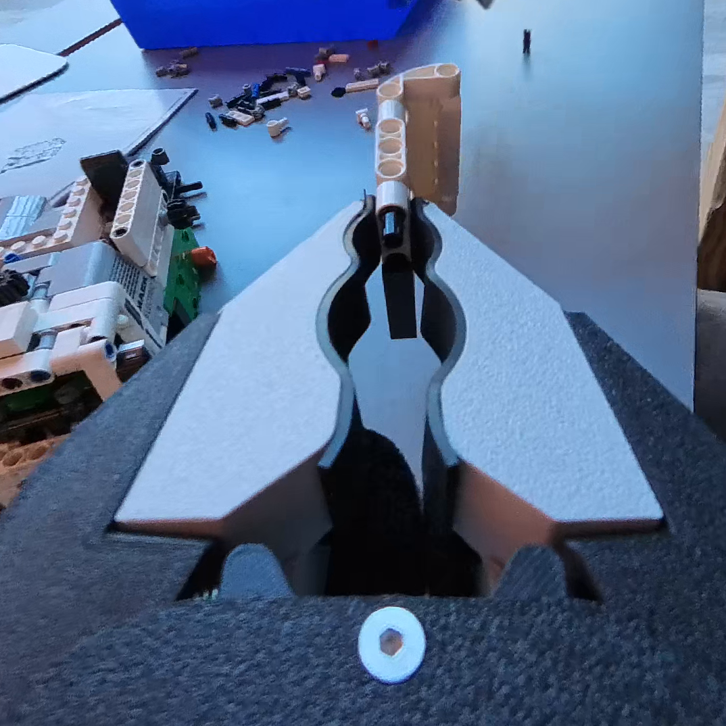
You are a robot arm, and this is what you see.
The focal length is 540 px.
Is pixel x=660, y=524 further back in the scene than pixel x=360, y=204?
nope

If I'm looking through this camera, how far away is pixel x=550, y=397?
81 millimeters

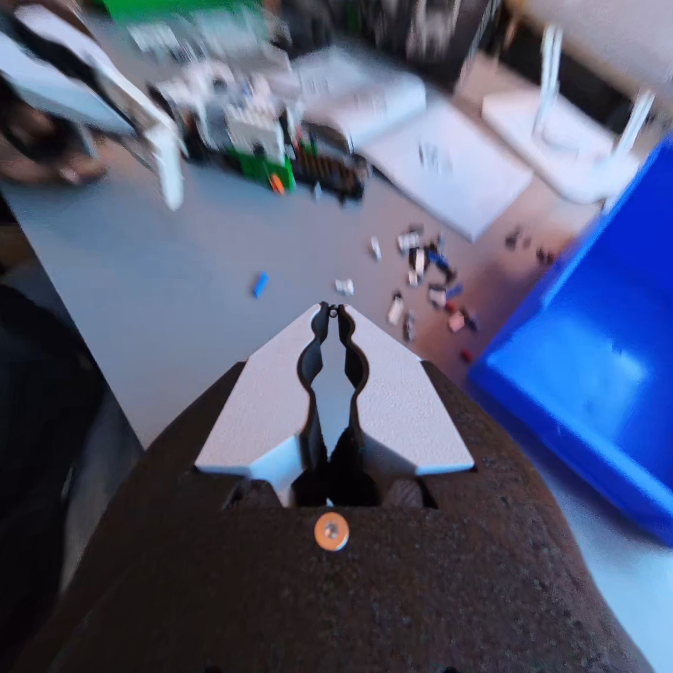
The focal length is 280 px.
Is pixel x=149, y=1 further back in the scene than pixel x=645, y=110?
yep

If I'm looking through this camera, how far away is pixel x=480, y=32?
412 millimeters

